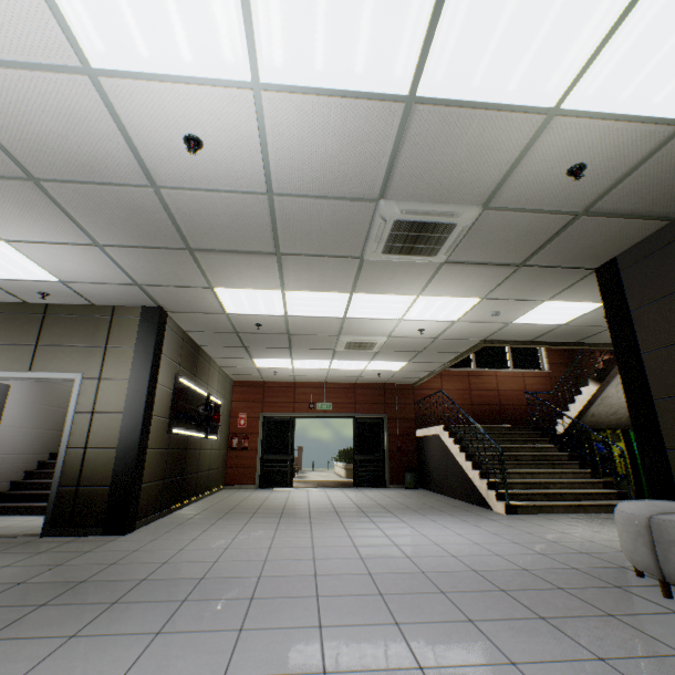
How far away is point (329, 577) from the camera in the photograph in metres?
3.14

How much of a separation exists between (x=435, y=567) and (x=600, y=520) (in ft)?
13.7

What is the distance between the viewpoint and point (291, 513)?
20.8ft

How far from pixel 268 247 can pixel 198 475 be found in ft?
20.4

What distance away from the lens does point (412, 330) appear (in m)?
6.77

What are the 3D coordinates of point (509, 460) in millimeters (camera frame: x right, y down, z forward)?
(3931, 2819, 8073)

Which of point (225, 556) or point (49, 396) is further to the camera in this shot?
point (49, 396)

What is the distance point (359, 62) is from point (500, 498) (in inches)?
283

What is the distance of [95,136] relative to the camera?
263 cm

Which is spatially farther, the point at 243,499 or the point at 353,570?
the point at 243,499

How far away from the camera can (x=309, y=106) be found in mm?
2404

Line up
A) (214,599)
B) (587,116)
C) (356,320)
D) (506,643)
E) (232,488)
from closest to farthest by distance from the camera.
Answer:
(506,643) → (587,116) → (214,599) → (356,320) → (232,488)

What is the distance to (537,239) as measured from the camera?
153 inches

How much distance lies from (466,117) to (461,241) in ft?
5.24

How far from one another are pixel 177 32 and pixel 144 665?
11.2 feet

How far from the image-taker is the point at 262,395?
1151 centimetres

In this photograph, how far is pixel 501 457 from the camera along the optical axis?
6.71 m

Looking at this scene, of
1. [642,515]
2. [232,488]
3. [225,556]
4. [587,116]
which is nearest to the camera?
[587,116]

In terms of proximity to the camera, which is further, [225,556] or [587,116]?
[225,556]

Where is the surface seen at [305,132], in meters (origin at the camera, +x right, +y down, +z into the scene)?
(-0.23, -1.49, 2.59)

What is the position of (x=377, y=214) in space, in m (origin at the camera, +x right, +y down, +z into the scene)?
(0.39, -1.19, 3.43)

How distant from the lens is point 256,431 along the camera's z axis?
36.6 feet

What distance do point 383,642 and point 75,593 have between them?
2443 mm
